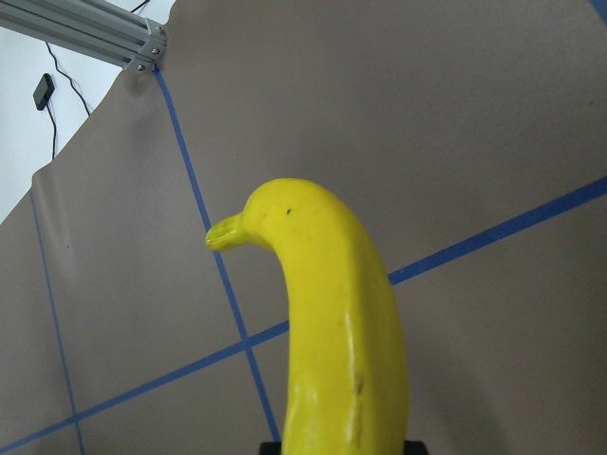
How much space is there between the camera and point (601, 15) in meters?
0.277

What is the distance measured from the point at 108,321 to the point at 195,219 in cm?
23.1

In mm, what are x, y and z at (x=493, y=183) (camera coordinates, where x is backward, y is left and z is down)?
(-314, -136, -31)

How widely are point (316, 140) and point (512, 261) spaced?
19.8 centimetres

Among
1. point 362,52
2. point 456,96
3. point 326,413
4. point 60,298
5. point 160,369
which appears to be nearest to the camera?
point 326,413

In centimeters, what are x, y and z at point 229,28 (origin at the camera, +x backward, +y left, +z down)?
(-47.7, 8.1, -21.5)

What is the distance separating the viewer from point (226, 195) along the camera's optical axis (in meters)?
0.477

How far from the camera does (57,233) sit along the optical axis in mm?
708

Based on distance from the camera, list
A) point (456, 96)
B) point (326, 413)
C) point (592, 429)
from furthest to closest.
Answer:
1. point (456, 96)
2. point (592, 429)
3. point (326, 413)

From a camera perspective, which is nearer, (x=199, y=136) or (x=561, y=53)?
(x=561, y=53)

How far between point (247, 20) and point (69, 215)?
16.83 inches

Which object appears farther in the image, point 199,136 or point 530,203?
point 199,136

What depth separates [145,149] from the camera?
56.6cm

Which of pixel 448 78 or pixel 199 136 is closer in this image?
pixel 448 78

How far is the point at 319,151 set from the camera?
15.94 inches

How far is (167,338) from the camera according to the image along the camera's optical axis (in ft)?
1.752

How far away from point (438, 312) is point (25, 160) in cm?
106.6

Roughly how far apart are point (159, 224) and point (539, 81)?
0.433 m

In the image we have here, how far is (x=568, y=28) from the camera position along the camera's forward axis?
0.945ft

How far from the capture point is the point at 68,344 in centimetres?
68.0

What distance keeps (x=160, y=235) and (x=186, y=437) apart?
9.50 inches

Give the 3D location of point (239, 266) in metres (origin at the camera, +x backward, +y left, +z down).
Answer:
(-0.464, 0.068, 0.043)

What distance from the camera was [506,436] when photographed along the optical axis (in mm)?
305
